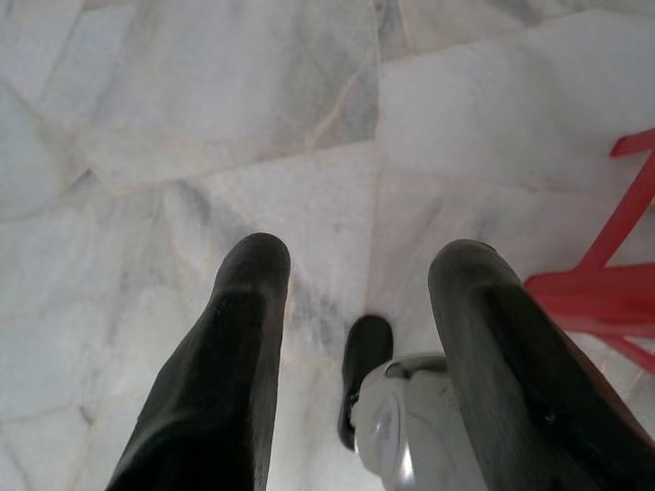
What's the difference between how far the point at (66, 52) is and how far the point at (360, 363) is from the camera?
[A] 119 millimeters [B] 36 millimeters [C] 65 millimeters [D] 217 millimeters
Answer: A
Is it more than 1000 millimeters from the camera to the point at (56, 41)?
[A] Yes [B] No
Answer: B
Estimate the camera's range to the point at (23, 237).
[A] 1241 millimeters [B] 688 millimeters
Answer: B
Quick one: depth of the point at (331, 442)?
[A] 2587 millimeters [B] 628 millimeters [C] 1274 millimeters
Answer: B
